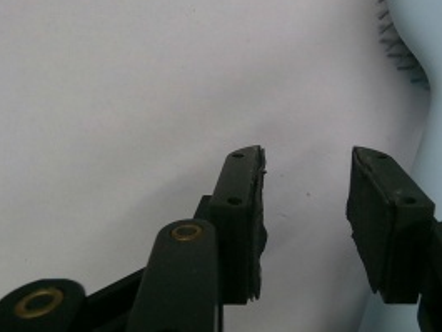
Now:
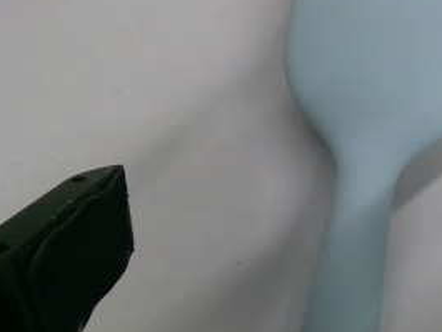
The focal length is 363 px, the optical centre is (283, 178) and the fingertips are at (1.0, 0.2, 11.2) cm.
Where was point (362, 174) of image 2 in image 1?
out of view
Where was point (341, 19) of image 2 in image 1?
out of view
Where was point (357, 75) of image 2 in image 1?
out of view
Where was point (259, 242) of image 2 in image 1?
[331, 175]
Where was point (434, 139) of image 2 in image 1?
out of view
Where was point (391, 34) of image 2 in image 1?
out of view
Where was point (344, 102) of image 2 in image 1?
out of view
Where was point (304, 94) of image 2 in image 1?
[411, 21]
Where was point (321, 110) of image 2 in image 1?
[427, 35]
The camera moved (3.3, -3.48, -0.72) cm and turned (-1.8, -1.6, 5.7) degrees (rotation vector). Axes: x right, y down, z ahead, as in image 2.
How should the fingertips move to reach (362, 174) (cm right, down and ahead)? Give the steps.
In image 1: out of view, so can't triangulate
Estimated depth ≈ 12.3 cm
Right of the camera = (x − centre x) × depth / focal length = (362 − 283) × 12.3 / 363 = 2.7 cm
Down from the camera = (y − centre y) × depth / focal length = (174 − 178) × 12.3 / 363 = -0.1 cm
From the fingertips = (right, down, depth) − fingertips = (2.7, -0.1, 12.3) − (1.0, 0.2, 11.2) = (1.7, -0.3, 1.1) cm
Between the fingers? maybe
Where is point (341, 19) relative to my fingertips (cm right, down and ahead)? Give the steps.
In image 1: out of view, so can't triangulate
Estimated depth ≈ 12.7 cm
Right of the camera = (x − centre x) × depth / focal length = (341 − 283) × 12.7 / 363 = 2.0 cm
Down from the camera = (y − centre y) × depth / focal length = (19 − 178) × 12.7 / 363 = -5.6 cm
From the fingertips = (right, down, depth) − fingertips = (2.0, -5.6, 12.7) − (1.0, 0.2, 11.2) = (1.0, -5.8, 1.5) cm
Between the fingers? no
